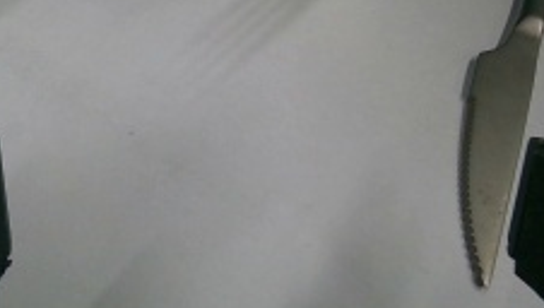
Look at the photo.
How far does the camera sit from the spot at pixel (294, 13)? Answer: 20.3 cm, roughly.
Ranking the spot at pixel (371, 27) and the spot at pixel (200, 188) by distance from the camera, which comes out farther? Answer: Probably the spot at pixel (371, 27).
Judging from the image, how far is the spot at pixel (294, 13) from the spot at pixel (347, 217)? Answer: Around 9.0 cm.
Let me know the depth of the spot at pixel (268, 301). Answer: I'd say 13.2 cm.
What's the depth of the spot at pixel (162, 251) in this frame? Answer: Roughly 13.3 cm from the viewpoint.
How far off is the spot at pixel (162, 251) from the spot at pixel (208, 179)? Answer: Somewhere around 2.6 cm.
